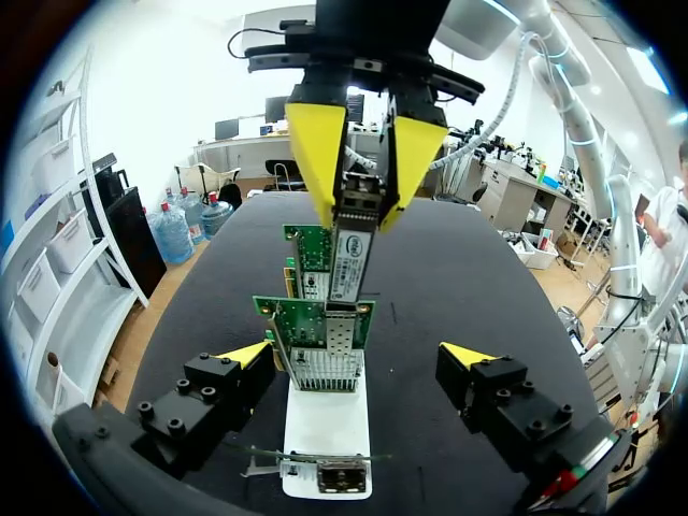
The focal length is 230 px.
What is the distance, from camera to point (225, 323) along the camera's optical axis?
26.1cm

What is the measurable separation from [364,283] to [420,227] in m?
0.231

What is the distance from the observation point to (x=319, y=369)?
159 millimetres

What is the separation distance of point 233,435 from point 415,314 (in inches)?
10.78

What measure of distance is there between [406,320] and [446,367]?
206 millimetres

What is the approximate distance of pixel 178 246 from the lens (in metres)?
1.357

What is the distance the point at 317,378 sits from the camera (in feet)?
0.562

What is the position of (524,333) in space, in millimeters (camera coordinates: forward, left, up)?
(272, -268, -112)

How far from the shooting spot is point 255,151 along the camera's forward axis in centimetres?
261.3

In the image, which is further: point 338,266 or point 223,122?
point 223,122

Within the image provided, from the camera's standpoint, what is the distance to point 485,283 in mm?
360

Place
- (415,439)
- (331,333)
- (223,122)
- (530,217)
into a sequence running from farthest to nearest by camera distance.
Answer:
(223,122) → (530,217) → (415,439) → (331,333)

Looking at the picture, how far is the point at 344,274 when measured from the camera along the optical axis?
0.101m

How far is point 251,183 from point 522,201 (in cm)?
319.1

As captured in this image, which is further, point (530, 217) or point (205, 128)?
point (205, 128)

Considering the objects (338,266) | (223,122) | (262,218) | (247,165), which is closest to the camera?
(338,266)

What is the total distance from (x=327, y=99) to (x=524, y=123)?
3513mm

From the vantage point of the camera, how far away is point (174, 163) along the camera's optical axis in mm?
1630

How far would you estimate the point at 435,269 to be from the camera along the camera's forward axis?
383 mm

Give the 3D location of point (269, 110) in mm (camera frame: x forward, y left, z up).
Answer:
(2072, 1001, 1790)

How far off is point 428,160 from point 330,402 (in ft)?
0.724

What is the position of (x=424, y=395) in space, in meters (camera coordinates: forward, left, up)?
(0.210, -0.076, -0.145)

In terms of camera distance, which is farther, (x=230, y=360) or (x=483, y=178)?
(x=483, y=178)
